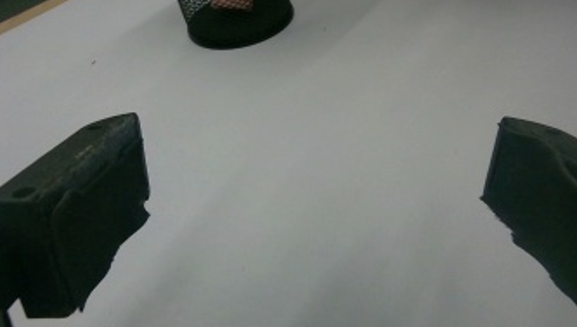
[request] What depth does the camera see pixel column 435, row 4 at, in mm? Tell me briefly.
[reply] Estimated at 268 millimetres.
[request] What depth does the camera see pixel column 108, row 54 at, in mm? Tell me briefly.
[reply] Estimated at 287 millimetres.
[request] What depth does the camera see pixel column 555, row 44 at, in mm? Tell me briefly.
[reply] Estimated at 218 millimetres.
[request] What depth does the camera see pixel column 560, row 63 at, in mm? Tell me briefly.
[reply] Estimated at 206 millimetres.
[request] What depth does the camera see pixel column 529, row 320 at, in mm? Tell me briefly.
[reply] Estimated at 122 millimetres.
